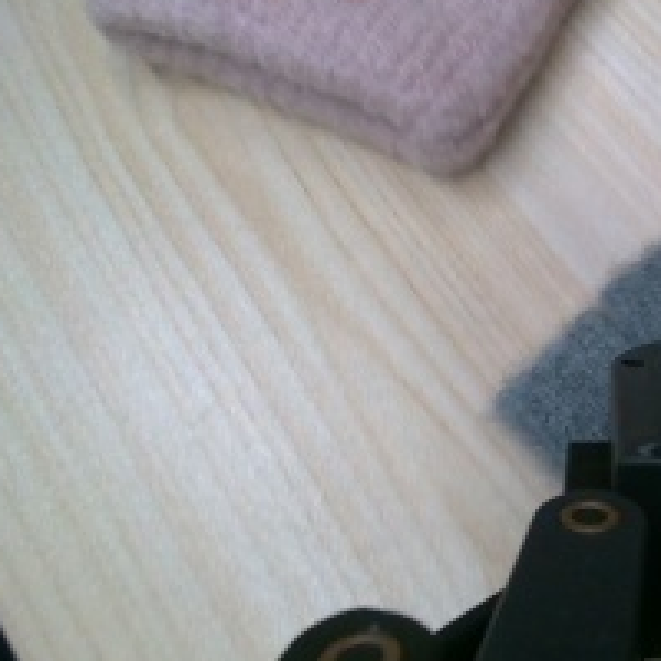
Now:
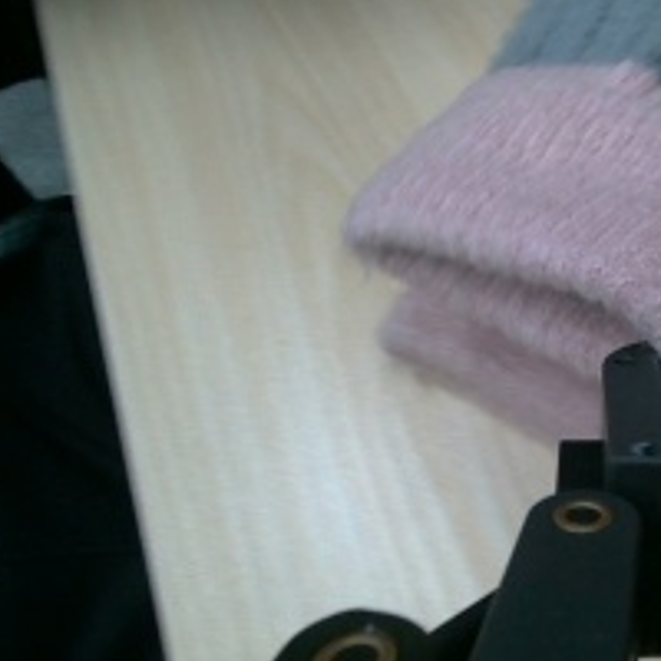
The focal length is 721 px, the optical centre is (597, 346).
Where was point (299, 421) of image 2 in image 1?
[31, 141]
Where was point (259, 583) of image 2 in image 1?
[11, 328]
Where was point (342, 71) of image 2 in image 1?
out of view
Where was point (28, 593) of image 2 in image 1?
out of view
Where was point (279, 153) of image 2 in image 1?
out of view
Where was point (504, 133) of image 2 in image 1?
out of view
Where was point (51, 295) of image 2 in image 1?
out of view
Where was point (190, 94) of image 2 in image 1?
out of view
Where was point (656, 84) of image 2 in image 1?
out of view
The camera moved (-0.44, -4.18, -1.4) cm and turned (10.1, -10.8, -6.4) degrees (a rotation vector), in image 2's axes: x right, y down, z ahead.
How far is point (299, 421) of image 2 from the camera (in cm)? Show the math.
In image 1: (31, 141)
Lens distortion: small
With the camera's turn undone = (31, 141) rotated by (-10.1, 10.8, 6.4) degrees = (255, 243)
Parallax in y = 243 − 421 = -178 px
Pixels from centre = 243 − 346 = -103 px
Depth = (focal length × move down − pixels from centre × move ahead) ÷ parallax = (721 × (-4.18) − (-103) × (-1.4)) ÷ (-178) = (-3013.78 − 144.2) ÷ (-178) = -3157.98 ÷ (-178) = 17.7 cm
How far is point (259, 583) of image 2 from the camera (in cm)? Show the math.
In image 1: (11, 328)
Lens distortion: small
With the camera's turn undone = (11, 328) rotated by (-10.1, 10.8, 6.4) degrees = (205, 399)
Parallax in y = 399 − 583 = -184 px
Pixels from centre = 399 − 346 = 53 px
Depth = (focal length × move down − pixels from centre × move ahead) ÷ parallax = (721 × (-4.18) − 53 × (-1.4)) ÷ (-184) = (-3013.78 − (-74.2)) ÷ (-184) = -2939.58 ÷ (-184) = 16.0 cm
